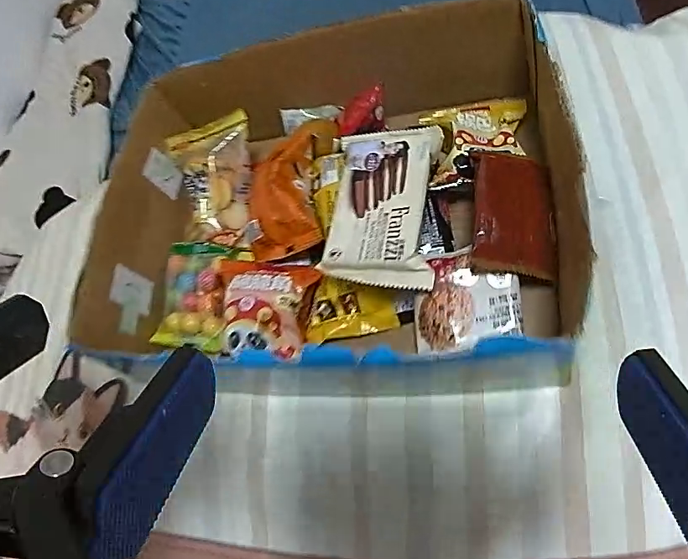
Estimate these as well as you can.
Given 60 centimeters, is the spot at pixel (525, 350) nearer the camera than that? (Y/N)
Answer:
Y.
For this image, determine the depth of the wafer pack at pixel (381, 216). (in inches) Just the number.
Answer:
14.5
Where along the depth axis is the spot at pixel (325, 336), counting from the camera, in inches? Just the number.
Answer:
16.3
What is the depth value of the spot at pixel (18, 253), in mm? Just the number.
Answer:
862
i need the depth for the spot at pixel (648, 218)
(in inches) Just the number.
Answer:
13.5
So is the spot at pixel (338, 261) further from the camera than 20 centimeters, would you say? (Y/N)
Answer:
Y.
